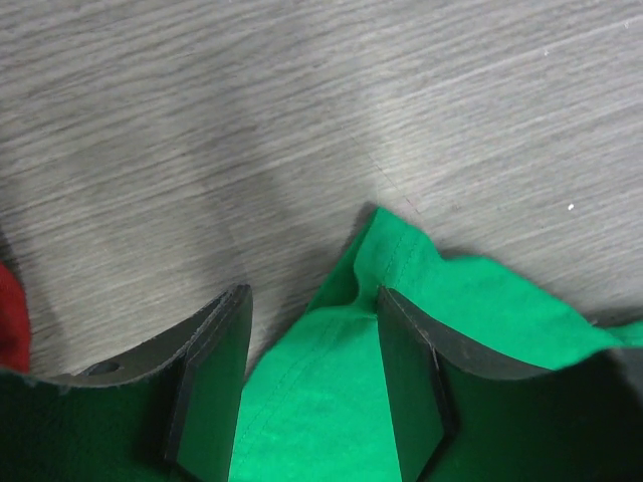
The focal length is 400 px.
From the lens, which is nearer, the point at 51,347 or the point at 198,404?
the point at 198,404

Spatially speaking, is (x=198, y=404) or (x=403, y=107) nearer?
(x=198, y=404)

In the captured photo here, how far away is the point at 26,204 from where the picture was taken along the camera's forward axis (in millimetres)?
131

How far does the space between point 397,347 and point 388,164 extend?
0.07m

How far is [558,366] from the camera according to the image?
0.593ft

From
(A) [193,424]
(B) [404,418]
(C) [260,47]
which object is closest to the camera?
(A) [193,424]

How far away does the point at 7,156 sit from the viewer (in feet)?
0.41

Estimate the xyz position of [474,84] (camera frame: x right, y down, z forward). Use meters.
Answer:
(0.056, -0.059, 0.145)

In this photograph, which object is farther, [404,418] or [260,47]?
[260,47]

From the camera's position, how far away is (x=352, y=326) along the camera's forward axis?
163 mm

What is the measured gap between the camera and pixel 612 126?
0.526ft

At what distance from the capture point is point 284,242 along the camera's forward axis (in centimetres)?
15.1

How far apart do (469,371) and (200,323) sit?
0.07 meters

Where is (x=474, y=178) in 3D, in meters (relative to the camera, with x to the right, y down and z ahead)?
(0.061, -0.026, 0.157)

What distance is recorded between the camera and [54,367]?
15.1 centimetres

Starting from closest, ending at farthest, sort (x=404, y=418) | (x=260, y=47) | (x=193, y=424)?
(x=193, y=424), (x=404, y=418), (x=260, y=47)

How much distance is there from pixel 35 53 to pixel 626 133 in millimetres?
219

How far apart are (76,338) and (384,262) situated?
12.1cm

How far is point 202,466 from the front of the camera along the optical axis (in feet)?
0.28

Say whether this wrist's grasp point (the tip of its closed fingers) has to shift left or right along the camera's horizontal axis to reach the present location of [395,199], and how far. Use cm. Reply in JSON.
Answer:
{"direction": "right", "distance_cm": 3.2}

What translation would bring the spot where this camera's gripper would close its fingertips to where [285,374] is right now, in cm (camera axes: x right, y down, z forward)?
(-1.2, 3.7, 1.7)

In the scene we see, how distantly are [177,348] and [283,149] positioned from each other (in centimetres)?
8.2

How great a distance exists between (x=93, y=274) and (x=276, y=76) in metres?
0.10

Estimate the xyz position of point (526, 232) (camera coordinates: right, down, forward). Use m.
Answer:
(0.088, -0.005, 0.169)

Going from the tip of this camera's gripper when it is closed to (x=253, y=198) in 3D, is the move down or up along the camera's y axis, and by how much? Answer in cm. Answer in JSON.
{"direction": "up", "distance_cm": 3.5}

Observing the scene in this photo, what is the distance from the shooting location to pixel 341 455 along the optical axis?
0.19m

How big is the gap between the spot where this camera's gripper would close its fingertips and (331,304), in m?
0.01
